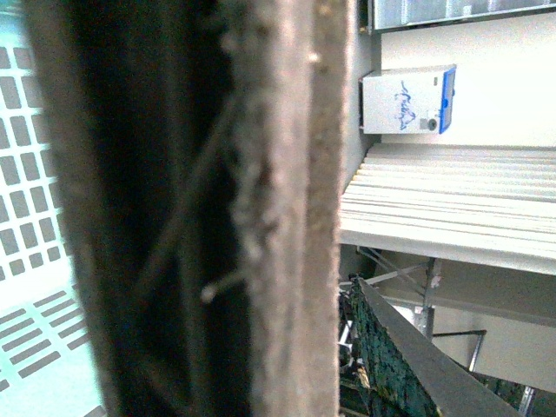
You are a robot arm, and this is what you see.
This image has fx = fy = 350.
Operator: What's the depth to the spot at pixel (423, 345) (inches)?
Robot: Approximately 2.8 inches
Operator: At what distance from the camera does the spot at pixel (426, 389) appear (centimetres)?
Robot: Approximately 6.1 centimetres
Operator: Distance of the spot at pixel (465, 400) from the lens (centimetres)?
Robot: Approximately 5.8 centimetres
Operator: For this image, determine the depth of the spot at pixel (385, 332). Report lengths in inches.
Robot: Approximately 3.0 inches
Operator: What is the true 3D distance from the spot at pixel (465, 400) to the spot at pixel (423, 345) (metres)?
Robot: Approximately 0.014 metres
